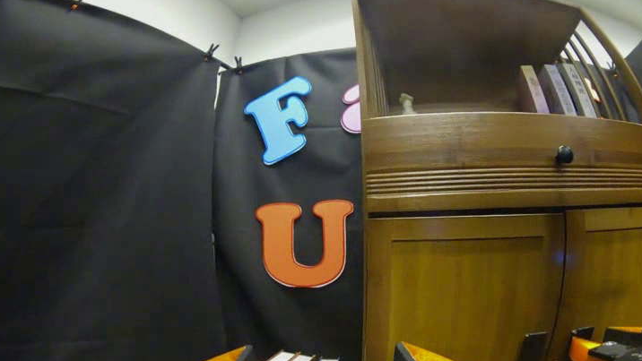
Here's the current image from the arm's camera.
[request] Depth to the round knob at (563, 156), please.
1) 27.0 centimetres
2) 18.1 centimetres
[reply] 1) 27.0 centimetres
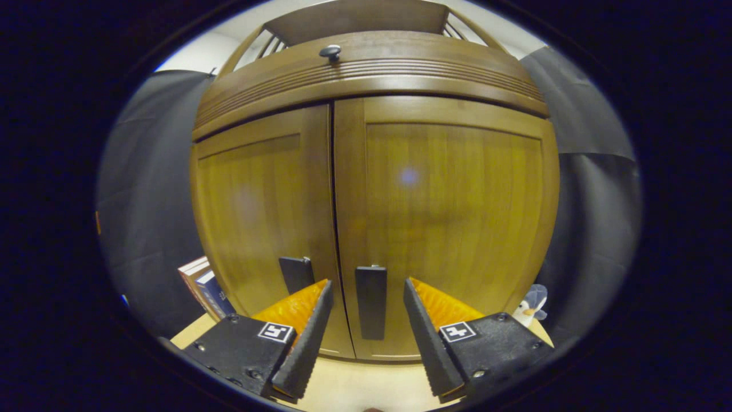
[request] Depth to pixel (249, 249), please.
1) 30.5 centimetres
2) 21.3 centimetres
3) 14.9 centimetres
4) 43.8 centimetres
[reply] 2) 21.3 centimetres
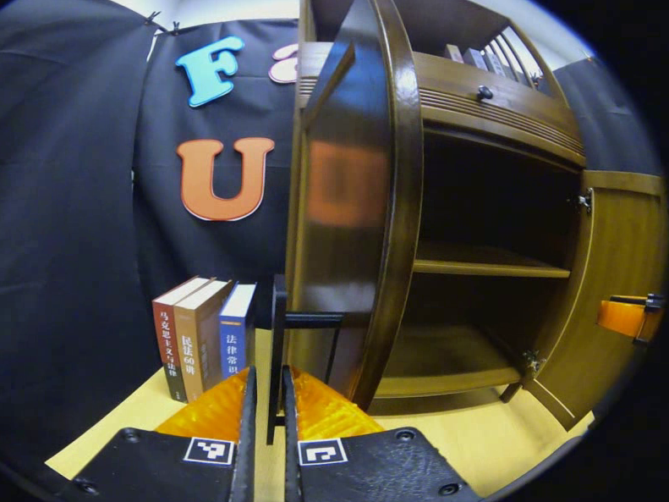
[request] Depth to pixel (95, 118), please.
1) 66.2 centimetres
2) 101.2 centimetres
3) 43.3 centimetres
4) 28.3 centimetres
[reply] 3) 43.3 centimetres
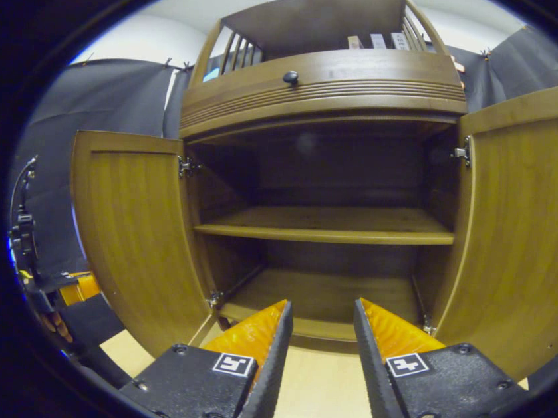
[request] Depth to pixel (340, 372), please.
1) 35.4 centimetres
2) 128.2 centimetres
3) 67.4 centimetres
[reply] 1) 35.4 centimetres
